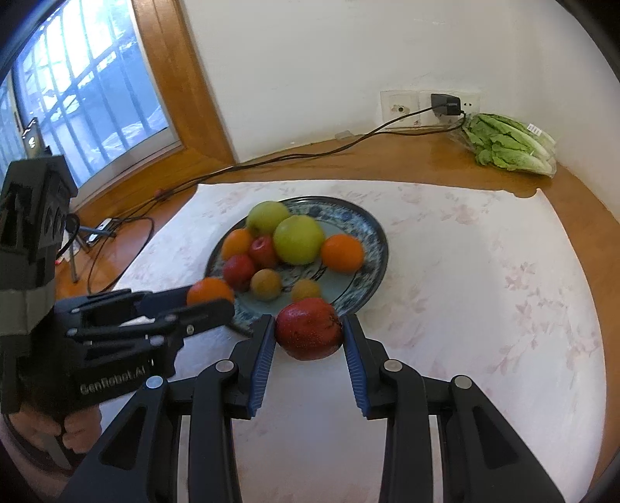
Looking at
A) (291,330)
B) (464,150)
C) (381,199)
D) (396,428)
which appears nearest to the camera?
(396,428)

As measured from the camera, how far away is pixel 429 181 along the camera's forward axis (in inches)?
11.75

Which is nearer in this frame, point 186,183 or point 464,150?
point 464,150

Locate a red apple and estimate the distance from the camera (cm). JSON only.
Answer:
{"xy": [309, 328], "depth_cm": 10.9}

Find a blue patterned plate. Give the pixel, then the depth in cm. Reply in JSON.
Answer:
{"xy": [371, 236], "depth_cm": 21.9}

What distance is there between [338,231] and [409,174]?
0.561 ft

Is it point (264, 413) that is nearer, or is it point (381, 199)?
point (264, 413)

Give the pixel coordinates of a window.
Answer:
(78, 96)

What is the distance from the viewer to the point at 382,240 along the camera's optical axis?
206 millimetres

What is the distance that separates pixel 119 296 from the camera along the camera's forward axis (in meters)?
0.136

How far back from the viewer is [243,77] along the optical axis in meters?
0.349

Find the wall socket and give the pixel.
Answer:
[425, 117]

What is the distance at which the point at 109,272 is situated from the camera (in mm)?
323

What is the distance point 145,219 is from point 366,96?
53.5 centimetres

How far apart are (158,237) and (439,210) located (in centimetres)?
40.8

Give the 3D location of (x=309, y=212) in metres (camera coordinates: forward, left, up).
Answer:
(0.269, 0.002, 0.055)

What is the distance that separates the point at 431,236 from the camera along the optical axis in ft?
0.727

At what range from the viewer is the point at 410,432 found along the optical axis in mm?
48

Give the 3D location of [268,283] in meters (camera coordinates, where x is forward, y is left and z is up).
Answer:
(0.192, 0.035, -0.018)

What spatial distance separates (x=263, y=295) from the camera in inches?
7.60

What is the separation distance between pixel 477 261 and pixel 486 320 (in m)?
0.064
